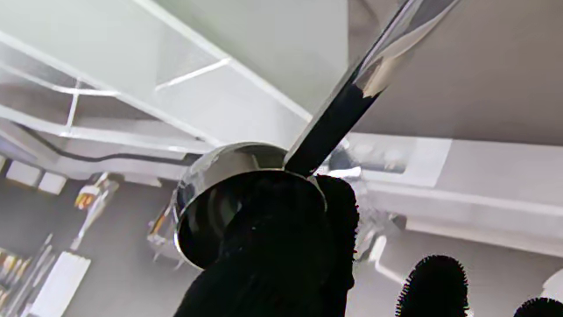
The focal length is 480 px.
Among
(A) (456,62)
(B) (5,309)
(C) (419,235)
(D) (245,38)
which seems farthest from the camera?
(B) (5,309)

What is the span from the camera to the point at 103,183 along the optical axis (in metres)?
0.848

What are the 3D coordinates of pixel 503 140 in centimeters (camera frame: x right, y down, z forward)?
(21.1, -1.8, 43.1)

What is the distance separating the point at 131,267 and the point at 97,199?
20.2 centimetres

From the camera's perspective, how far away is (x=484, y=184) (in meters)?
0.421

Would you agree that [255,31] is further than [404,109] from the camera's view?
No

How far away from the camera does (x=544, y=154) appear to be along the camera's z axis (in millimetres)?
400

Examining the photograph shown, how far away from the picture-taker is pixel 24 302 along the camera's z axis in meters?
0.794

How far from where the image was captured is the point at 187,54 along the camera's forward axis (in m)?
0.215

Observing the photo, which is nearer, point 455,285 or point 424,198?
point 455,285

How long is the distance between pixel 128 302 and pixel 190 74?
0.497 meters

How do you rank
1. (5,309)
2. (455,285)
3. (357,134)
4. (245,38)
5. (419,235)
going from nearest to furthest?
(455,285) → (245,38) → (419,235) → (357,134) → (5,309)

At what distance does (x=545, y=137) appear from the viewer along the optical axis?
0.389 metres

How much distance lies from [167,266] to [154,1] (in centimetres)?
51.7

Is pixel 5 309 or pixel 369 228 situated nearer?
pixel 369 228

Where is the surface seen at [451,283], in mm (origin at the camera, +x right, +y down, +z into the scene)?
(47, 35, 126)

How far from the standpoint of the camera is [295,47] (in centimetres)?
20.7

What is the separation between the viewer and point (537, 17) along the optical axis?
0.253m

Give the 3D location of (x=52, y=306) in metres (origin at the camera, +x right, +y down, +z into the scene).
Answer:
(-0.322, 0.215, 0.740)

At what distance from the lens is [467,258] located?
0.391 meters

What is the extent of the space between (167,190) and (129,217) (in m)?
0.075

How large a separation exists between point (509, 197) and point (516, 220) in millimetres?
26

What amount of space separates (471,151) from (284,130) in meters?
0.271
